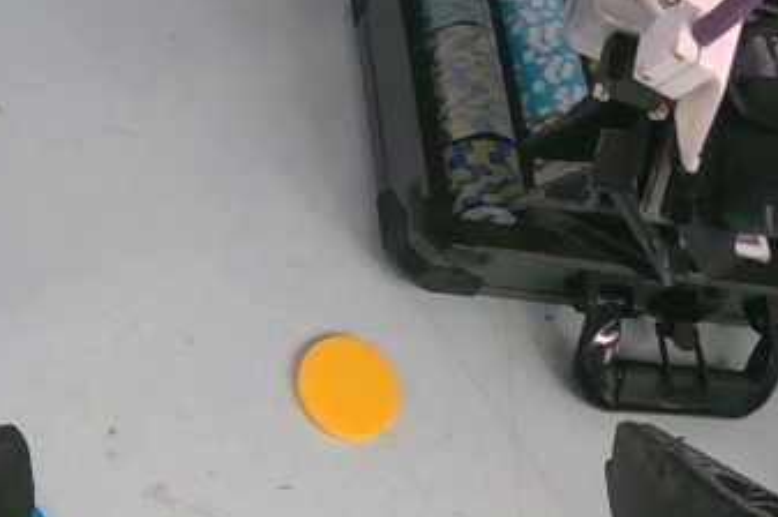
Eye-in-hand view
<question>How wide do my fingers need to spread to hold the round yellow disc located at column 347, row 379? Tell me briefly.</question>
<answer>0.049m</answer>
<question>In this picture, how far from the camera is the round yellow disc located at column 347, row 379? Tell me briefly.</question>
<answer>It's 0.456m away.</answer>
